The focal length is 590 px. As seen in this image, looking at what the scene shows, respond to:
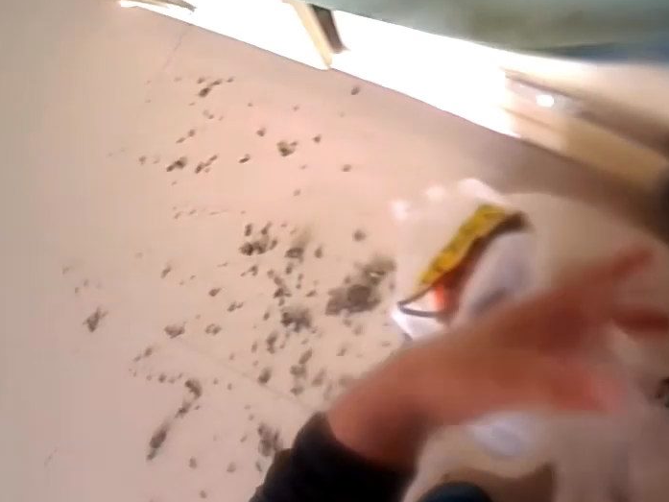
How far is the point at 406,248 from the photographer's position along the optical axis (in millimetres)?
443

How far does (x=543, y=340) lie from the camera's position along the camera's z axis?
0.263m

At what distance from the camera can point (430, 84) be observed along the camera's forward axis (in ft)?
1.776

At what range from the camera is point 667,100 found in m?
0.329

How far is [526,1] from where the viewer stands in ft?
0.800

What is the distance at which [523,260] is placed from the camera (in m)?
0.419

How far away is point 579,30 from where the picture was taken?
0.240 meters

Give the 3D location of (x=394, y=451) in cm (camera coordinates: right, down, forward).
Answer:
(2.7, 10.5, 30.1)

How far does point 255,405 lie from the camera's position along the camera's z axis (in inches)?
24.18

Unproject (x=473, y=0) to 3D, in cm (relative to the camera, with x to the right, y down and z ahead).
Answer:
(5.8, -11.7, 25.4)

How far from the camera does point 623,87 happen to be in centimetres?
35.0
